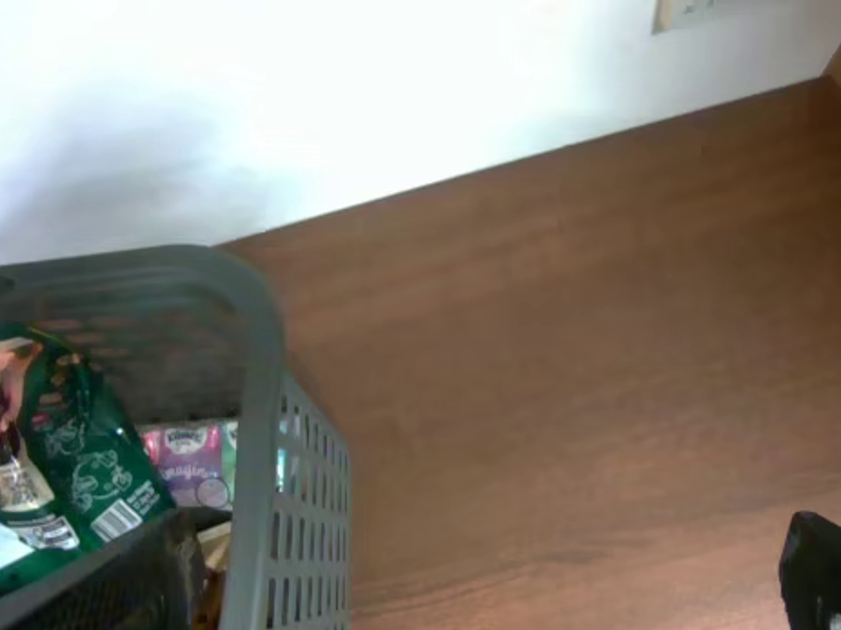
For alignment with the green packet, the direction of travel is left.
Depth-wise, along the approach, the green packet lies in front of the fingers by 22.0 cm.
